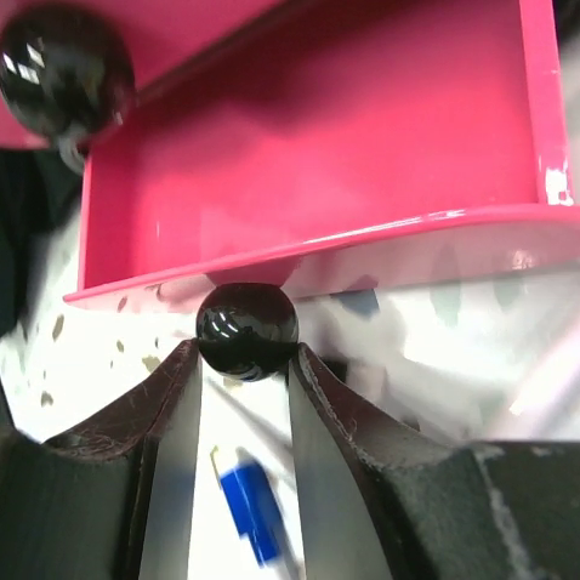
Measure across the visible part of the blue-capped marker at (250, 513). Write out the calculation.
Actual size ≈ 1.6 cm
Endpoints: (234, 520), (276, 505)
Size in the image = √((276 - 234)² + (520 - 505)²) = 45 px
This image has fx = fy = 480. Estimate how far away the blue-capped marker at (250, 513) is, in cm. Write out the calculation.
Depth = focal length · actual size / size in the image = 480 · 1.6 / 45 = 17.1 cm
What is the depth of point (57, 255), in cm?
32.1
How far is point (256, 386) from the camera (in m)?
0.18
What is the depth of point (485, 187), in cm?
11.9
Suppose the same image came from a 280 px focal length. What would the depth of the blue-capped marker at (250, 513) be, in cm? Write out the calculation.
Depth = focal length · actual size / size in the image = 280 · 1.6 / 45 = 10.0 cm
